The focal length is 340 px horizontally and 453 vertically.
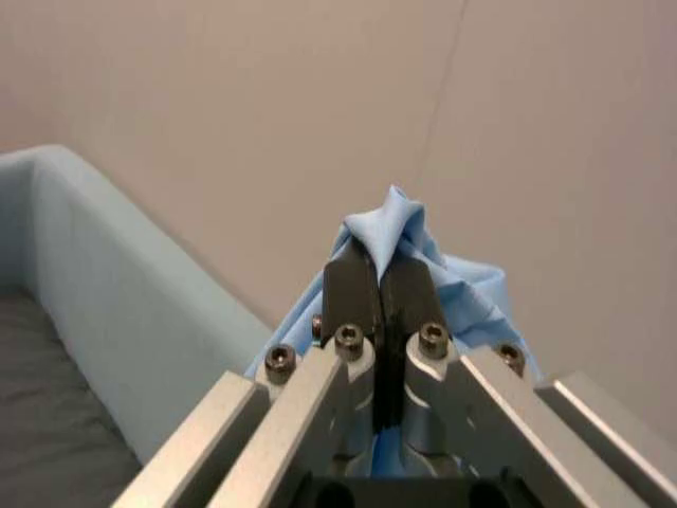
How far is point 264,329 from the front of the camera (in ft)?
2.405

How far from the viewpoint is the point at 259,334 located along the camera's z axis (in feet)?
2.343

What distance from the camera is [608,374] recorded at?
0.403 meters

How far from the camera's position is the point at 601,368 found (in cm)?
40.6
